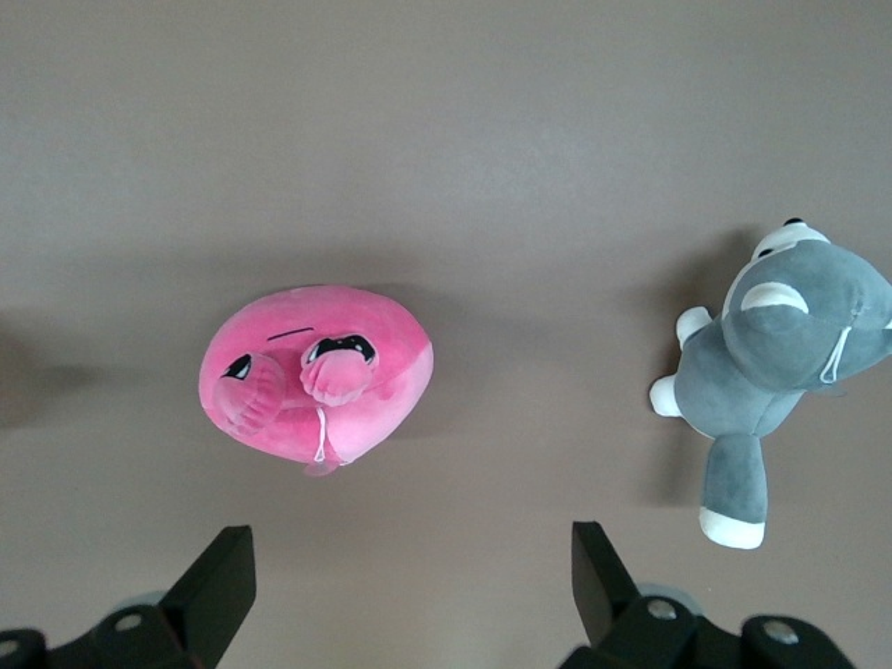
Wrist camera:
The true width of the pink plush toy at x=314, y=372 is 15.9 cm.
